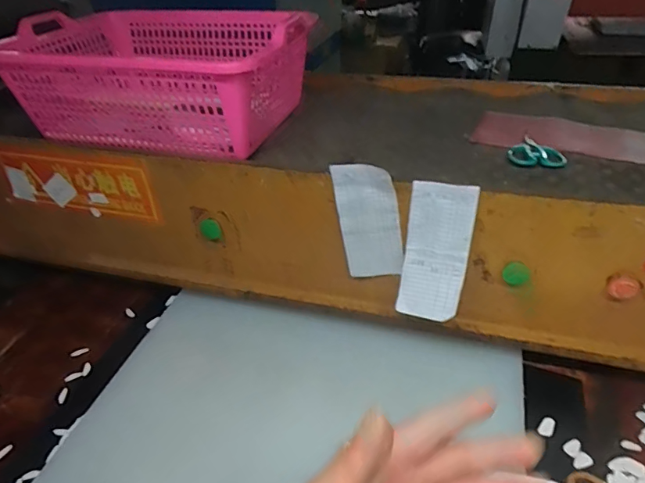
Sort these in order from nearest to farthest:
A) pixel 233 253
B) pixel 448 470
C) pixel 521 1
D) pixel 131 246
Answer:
1. pixel 448 470
2. pixel 233 253
3. pixel 131 246
4. pixel 521 1

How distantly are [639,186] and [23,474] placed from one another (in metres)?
1.050

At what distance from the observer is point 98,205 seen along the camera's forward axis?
0.909 meters

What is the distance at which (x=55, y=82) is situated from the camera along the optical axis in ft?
2.645

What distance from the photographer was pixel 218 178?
2.558ft

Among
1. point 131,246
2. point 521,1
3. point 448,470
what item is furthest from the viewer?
point 521,1

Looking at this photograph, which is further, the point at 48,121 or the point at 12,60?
the point at 48,121

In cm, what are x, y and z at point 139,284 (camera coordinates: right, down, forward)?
(-40.4, 9.7, 100.1)

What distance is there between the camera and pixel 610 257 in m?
0.648

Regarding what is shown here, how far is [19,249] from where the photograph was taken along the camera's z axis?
1069 mm

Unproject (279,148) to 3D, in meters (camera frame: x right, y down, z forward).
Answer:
(-0.075, -0.161, 0.807)

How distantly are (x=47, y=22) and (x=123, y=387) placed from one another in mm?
714

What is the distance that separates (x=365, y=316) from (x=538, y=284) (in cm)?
29.2

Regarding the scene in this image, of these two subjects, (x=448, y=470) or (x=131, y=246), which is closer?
(x=448, y=470)

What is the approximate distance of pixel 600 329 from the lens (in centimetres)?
70.3

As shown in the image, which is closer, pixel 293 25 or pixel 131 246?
pixel 293 25

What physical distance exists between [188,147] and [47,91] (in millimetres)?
268

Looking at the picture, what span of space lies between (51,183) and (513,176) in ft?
2.825

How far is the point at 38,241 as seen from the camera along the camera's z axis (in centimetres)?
103.6

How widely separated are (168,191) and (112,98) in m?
0.193

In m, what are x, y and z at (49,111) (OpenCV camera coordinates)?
(-0.502, -0.238, 0.856)

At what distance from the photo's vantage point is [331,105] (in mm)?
917

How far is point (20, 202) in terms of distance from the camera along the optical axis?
3.221 ft
